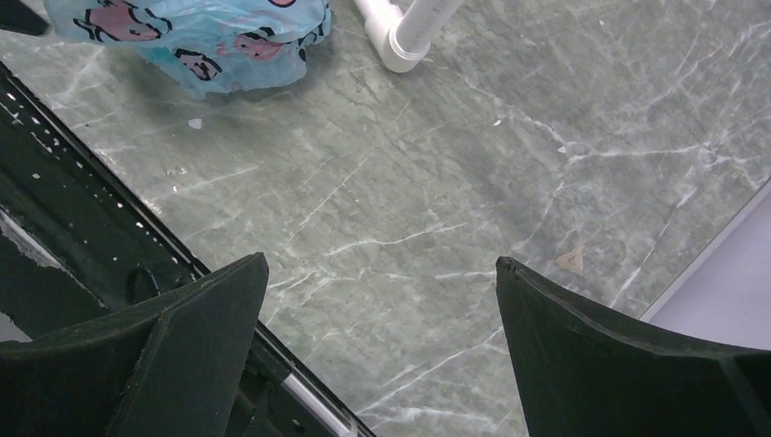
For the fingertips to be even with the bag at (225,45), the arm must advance 16.8 centimeters.
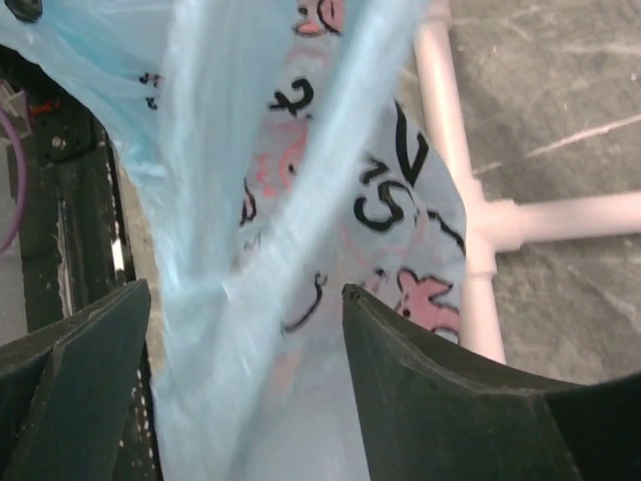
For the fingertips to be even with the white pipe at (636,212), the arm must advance 10.1 centimeters.
